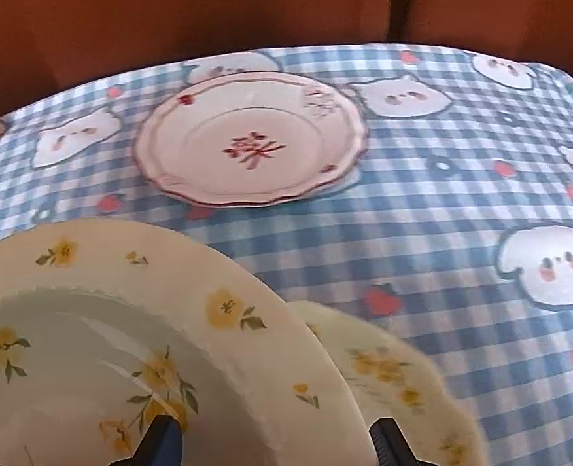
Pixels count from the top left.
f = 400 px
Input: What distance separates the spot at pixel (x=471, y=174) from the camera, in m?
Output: 0.324 m
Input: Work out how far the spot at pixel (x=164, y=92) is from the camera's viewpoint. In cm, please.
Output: 41.3 cm
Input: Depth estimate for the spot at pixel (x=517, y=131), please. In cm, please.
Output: 37.6 cm
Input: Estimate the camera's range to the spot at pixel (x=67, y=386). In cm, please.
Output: 12.7 cm
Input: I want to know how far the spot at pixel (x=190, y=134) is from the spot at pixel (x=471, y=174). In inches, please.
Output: 9.5 in
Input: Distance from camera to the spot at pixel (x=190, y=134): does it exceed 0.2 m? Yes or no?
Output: yes
